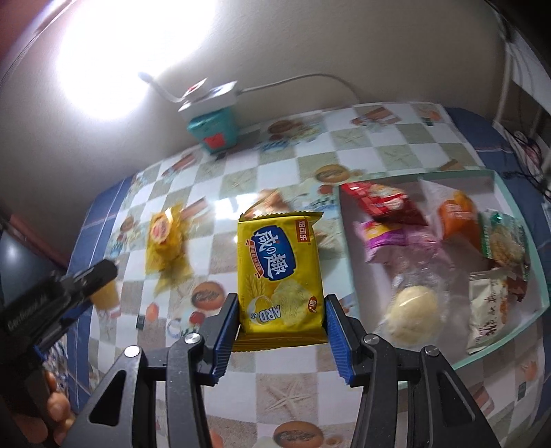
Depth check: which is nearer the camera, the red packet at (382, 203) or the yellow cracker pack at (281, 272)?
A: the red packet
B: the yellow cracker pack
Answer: B
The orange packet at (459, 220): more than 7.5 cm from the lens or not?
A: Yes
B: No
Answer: A
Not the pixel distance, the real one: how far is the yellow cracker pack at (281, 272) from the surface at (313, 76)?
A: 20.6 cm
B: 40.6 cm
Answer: B
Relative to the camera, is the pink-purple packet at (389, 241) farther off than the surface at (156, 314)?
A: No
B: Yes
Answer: A
